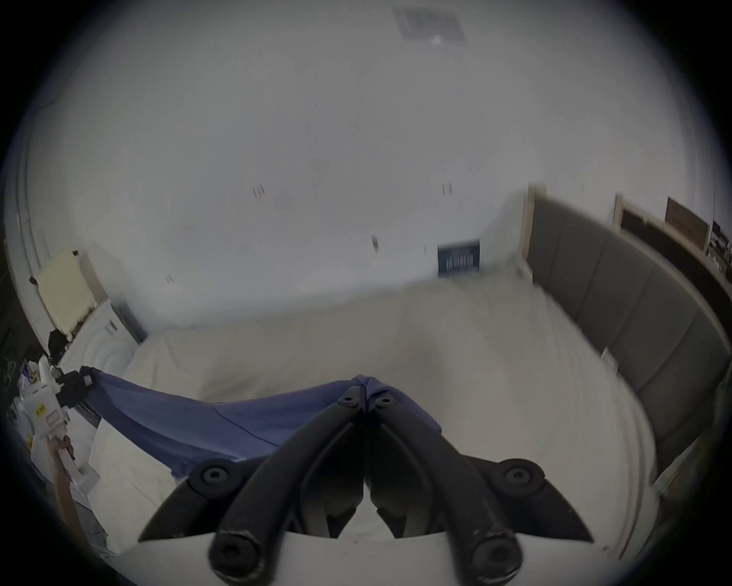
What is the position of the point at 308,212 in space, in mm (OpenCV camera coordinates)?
(-186, -264, 661)

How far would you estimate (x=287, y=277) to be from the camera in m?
0.790

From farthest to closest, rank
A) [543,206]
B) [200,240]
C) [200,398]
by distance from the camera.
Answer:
[200,240] → [543,206] → [200,398]

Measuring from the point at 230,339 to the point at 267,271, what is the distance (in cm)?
29.8

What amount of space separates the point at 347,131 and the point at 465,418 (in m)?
0.783

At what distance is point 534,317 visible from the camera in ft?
1.638

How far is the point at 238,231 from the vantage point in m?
0.676

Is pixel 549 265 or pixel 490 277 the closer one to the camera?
pixel 549 265

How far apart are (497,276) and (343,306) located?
576mm

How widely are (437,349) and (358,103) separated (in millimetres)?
723

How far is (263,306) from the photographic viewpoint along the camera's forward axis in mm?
856

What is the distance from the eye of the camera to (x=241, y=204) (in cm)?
62.4

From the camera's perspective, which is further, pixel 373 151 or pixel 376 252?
pixel 376 252

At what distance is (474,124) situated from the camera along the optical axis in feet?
1.642

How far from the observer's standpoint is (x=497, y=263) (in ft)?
2.547

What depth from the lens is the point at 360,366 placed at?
52.4 centimetres

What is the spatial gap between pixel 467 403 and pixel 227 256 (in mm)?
901

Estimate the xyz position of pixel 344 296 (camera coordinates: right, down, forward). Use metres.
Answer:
(-0.081, 0.011, 0.809)

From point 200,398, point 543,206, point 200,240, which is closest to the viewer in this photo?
point 200,398

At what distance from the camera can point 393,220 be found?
0.691m

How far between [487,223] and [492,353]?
488mm

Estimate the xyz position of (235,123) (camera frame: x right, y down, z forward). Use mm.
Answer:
(-415, -540, 465)

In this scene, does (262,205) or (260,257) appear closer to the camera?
(262,205)
